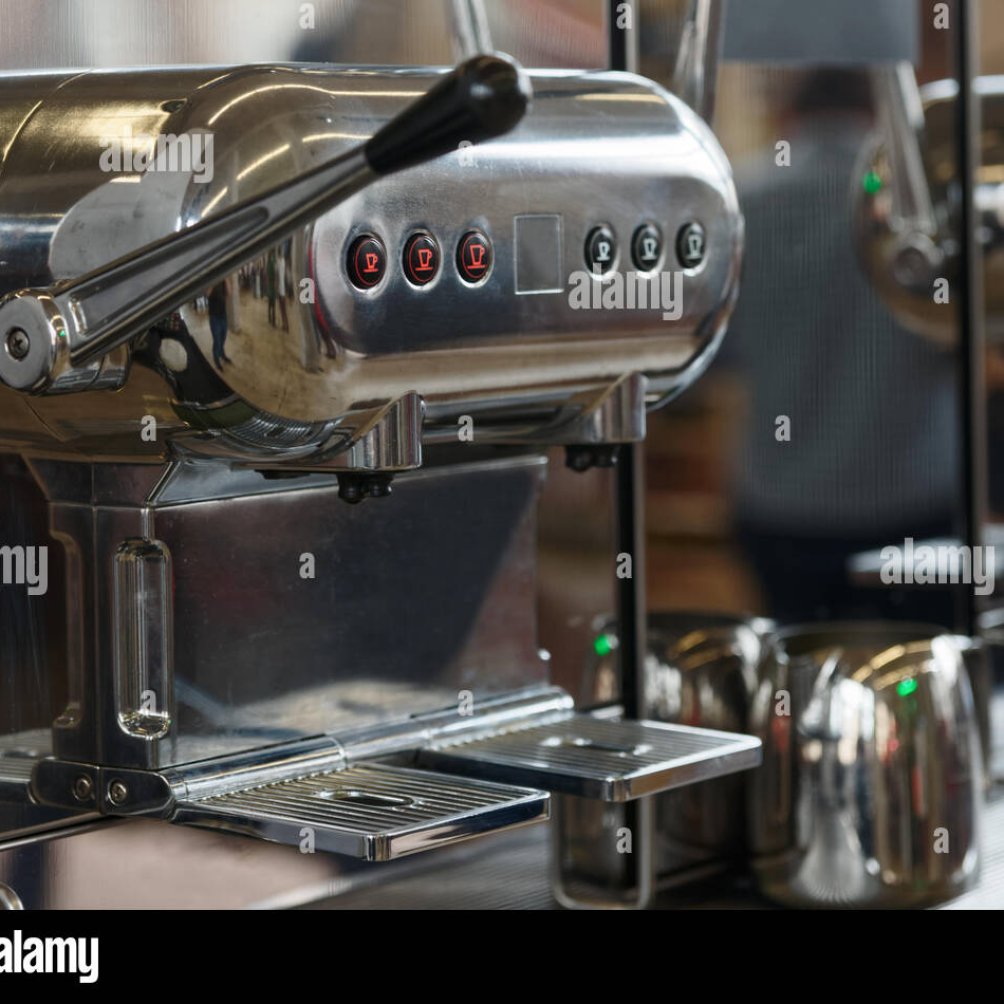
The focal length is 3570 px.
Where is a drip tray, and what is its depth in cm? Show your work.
Position in the image: (368, 810)
Edge pixels: (172, 817), (546, 806)
Apparent size = sqrt((546 - 172)^2 + (817 - 806)^2) = 374 px
Physical size ≈ 14.3 cm
Depth = focal length * physical size / apparent size = 3570 * 14.3 / 374 = 136.5 cm
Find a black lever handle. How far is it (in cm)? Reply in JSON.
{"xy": [235, 234], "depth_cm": 123.9}
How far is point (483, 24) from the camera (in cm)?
161.9
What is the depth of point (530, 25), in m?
1.670
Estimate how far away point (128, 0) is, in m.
1.480
